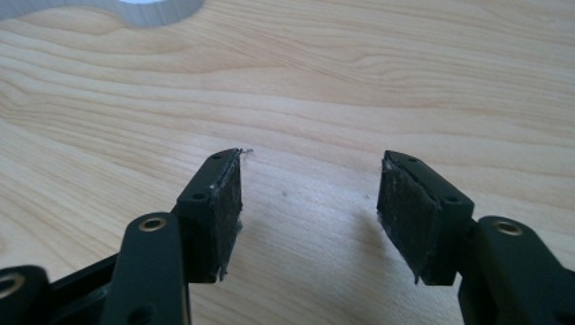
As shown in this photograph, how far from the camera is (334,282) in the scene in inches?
4.12

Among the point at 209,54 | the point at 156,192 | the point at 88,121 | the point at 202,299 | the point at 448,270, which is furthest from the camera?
the point at 209,54

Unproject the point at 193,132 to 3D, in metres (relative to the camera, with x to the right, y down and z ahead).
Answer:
(-0.045, -0.014, 0.141)

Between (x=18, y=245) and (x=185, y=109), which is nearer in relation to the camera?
(x=18, y=245)

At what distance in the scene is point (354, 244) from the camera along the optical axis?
0.112 metres

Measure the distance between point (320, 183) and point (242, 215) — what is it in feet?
0.116

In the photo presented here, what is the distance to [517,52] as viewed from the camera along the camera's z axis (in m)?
0.166

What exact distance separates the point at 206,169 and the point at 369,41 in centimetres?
13.6

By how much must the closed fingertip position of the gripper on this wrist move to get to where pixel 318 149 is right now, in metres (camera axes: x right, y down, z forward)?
(0.005, -0.012, 0.022)

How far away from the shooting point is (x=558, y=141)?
0.135 metres

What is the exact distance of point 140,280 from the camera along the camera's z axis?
0.050 meters

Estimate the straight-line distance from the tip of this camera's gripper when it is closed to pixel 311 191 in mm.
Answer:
12

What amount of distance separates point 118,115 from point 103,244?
0.066 meters

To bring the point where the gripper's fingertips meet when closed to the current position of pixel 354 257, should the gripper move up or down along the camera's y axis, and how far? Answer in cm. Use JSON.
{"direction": "down", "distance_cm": 2.9}

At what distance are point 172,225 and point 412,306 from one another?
8.4 cm

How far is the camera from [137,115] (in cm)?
14.7

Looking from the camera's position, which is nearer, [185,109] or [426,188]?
[426,188]

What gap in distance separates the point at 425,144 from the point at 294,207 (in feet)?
0.222

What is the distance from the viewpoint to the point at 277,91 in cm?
15.3

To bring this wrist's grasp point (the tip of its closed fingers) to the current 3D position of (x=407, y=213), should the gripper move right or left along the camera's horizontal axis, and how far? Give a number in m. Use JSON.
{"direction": "right", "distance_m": 0.025}

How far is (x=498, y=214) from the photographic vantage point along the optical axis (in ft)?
0.383

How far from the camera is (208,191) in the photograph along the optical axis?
7.2 centimetres

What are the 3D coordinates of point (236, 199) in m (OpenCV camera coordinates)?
(-0.016, 0.012, 0.094)

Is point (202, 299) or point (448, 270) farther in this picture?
point (202, 299)

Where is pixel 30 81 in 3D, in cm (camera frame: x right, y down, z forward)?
(-14.2, -4.4, 16.2)

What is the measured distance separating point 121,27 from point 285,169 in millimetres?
148

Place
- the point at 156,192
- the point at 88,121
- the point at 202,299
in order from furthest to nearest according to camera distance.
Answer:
1. the point at 88,121
2. the point at 156,192
3. the point at 202,299
